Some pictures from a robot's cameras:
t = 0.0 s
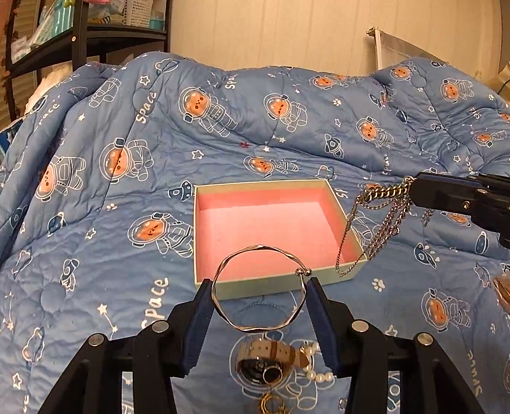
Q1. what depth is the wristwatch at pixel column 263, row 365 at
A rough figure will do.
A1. 18 centimeters

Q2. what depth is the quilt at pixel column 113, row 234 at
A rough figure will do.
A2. 30 centimeters

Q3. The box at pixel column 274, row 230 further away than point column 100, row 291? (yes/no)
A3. yes

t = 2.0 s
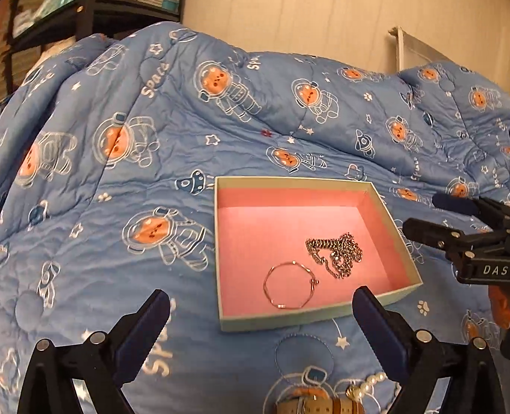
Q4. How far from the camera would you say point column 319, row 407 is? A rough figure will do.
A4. 9 centimeters

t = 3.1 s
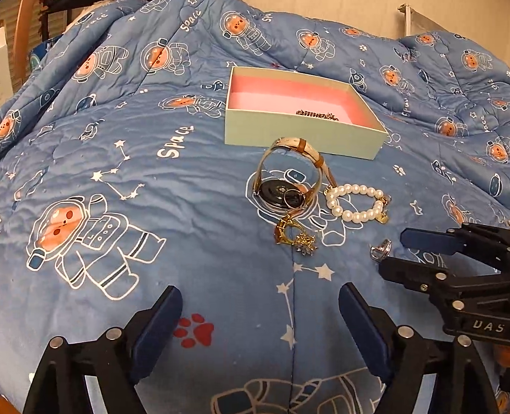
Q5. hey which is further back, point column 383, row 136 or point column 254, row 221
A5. point column 383, row 136

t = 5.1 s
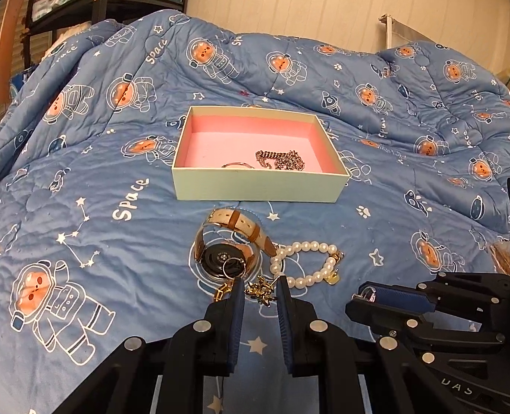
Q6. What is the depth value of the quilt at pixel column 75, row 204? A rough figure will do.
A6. 21 centimeters

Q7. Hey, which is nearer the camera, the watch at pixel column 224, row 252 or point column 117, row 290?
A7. point column 117, row 290

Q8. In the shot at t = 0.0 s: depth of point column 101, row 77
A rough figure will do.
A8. 45 centimeters

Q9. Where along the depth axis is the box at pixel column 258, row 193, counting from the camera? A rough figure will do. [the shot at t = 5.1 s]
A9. 26 centimeters

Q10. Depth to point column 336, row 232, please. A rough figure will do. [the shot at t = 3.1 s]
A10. 17 centimeters

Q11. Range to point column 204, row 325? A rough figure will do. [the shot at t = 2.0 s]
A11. 17 centimeters

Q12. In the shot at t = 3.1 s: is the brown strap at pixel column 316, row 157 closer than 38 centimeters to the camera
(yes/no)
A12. yes

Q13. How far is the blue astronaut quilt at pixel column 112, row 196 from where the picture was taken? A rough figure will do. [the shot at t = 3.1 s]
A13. 17 centimeters

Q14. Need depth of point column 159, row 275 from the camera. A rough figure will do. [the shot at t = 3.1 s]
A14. 12 centimeters

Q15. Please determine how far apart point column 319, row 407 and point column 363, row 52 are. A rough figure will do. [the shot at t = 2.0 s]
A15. 143 centimeters

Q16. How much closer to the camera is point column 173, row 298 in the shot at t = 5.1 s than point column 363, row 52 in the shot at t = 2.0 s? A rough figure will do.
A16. 80 centimeters

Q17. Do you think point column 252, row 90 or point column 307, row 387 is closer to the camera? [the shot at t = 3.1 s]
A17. point column 307, row 387

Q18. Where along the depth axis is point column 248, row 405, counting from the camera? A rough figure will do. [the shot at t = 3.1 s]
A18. 8 centimeters

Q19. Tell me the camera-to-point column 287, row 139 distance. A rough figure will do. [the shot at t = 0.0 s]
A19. 51 centimeters

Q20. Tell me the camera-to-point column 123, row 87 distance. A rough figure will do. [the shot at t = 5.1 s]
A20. 35 centimeters

